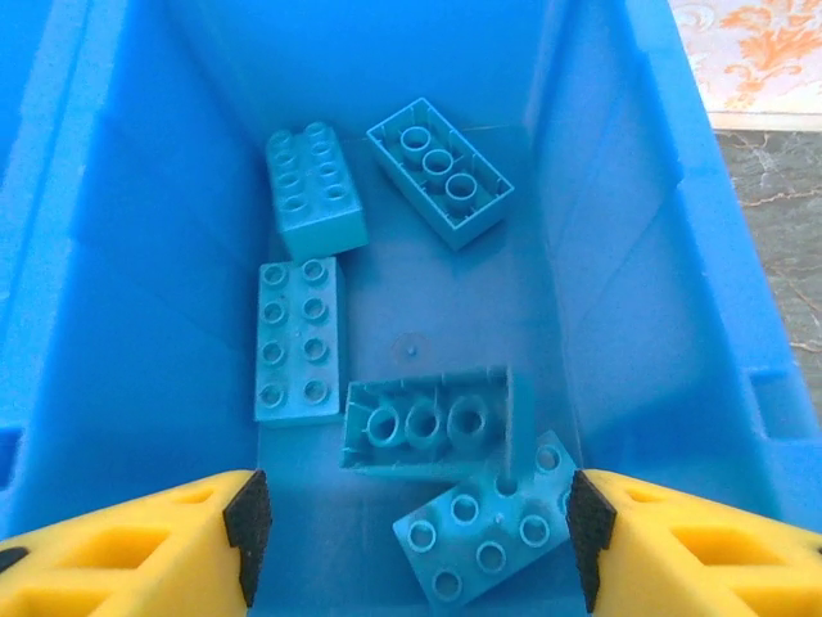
From the hand's current position, the light-blue studded plastic brick at <455, 189> is to the right.
From the hand's current position, the blue brick at <495, 523> is to the right.
In this camera frame, the fingers aim at the light-blue studded plastic brick at <455, 189> once they move up.
Along where the gripper points, the separation between its tips and the blue brick at <495, 523> is 47 mm.
Distance from the fingertips to the small blue lego at <434, 427>: 70 mm.
Viewed through the wrist-mounted camera, the blue brick at <495, 523> is displaced vertically from the gripper's boresight by 63 mm down.
